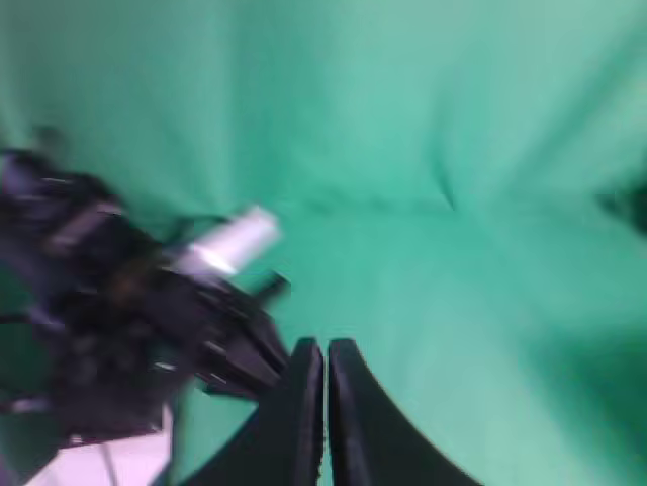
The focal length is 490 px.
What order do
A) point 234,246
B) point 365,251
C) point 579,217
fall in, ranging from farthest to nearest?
point 579,217 > point 365,251 > point 234,246

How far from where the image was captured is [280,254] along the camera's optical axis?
0.786 meters

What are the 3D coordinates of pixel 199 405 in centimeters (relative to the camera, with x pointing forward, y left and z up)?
(56.3, 14.2, -20.4)

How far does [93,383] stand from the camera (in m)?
0.403

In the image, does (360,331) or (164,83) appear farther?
(164,83)

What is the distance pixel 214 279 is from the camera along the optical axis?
15.72 inches

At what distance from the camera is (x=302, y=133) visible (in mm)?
798

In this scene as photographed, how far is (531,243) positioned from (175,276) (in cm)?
63.1

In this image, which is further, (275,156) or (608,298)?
(275,156)

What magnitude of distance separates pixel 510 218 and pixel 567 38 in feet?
1.022

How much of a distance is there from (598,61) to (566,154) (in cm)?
16.0

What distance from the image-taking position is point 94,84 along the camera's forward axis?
728 millimetres

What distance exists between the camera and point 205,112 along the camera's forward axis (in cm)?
76.4

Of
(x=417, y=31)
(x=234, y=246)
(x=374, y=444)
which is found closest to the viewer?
(x=374, y=444)

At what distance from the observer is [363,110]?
2.547 ft

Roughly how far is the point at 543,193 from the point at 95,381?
76.7cm

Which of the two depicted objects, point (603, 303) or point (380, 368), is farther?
point (603, 303)

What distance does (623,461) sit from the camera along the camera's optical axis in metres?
0.511

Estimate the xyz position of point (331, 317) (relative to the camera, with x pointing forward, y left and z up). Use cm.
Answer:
(67.4, -0.7, -12.6)

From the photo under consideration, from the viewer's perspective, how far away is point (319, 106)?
76.8 cm

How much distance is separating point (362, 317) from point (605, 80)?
0.507 meters

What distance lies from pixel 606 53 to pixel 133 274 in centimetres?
70.4

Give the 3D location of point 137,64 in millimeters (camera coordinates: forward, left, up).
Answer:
(712, 268, 228)
